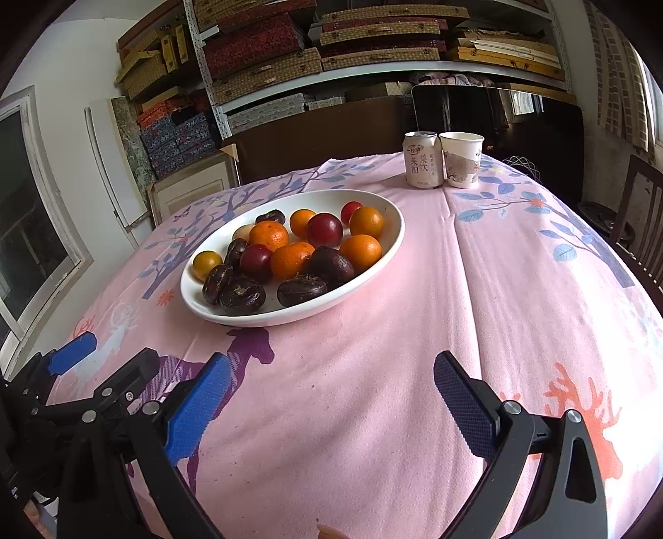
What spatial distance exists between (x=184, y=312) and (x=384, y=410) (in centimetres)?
24.4

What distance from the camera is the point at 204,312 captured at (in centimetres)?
19.2

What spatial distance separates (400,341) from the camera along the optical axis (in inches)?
7.10

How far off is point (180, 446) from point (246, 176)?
1.30 metres

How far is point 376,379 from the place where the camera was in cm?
16.2

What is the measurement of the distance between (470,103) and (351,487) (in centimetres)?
274.0

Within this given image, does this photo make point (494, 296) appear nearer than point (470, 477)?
No

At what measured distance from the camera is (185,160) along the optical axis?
1184 millimetres

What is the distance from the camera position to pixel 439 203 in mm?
326

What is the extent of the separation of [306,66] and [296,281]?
113.9 cm

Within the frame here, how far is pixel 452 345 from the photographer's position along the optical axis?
16.4 cm

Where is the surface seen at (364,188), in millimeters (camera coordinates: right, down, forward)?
(53, -162, 416)

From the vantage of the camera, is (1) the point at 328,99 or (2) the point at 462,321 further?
(1) the point at 328,99

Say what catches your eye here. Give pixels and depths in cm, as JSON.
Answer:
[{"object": "paper cup", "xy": [460, 159], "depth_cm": 31.9}, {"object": "white drink can", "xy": [422, 159], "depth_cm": 34.4}]

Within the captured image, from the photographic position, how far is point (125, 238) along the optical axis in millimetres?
1084

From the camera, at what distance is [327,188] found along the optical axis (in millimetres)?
452

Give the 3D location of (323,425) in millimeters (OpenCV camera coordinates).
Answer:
(-7, 91, 145)

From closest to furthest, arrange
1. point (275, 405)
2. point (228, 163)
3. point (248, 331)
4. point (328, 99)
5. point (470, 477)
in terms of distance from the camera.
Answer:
point (470, 477) < point (275, 405) < point (248, 331) < point (328, 99) < point (228, 163)
